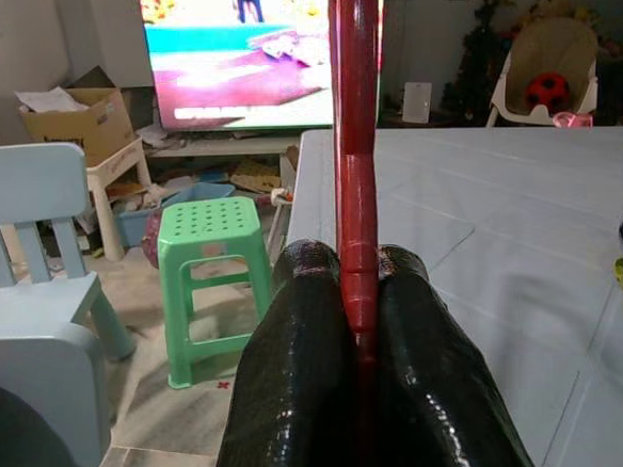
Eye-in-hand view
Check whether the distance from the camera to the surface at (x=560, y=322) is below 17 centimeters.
no

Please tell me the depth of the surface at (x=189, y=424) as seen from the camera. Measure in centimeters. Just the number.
104.3

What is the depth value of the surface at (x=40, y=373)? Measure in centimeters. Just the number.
42.4

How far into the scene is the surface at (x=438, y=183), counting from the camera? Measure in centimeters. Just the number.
49.0

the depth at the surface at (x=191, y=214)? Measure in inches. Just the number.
44.3

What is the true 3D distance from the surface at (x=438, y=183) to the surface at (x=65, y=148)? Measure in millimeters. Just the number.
912

